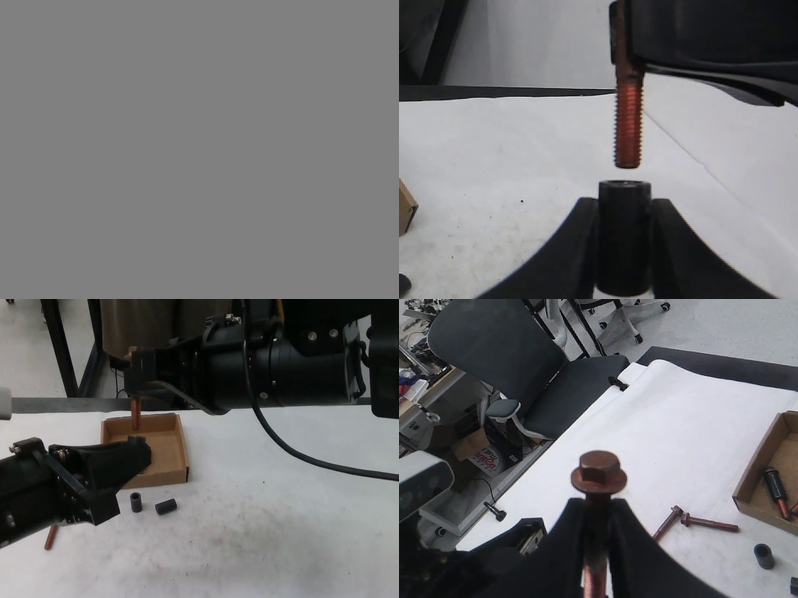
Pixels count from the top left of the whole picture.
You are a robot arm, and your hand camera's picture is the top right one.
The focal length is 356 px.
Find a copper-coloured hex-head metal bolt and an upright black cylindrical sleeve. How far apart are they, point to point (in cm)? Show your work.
Copper-coloured hex-head metal bolt: at (627, 124), depth ≈ 11.3 cm
Upright black cylindrical sleeve: at (623, 215), depth ≈ 10.7 cm
Difference across the image ≈ 2.8 cm
Depth difference = 11.3 − 10.7 = 0.6 cm
Total distance = √(difference across the image² + depth difference²) = √(2.8² + 0.6²) = 2.9 cm
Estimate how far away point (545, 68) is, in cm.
112.6
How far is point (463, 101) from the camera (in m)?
0.586
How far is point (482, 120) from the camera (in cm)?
57.0
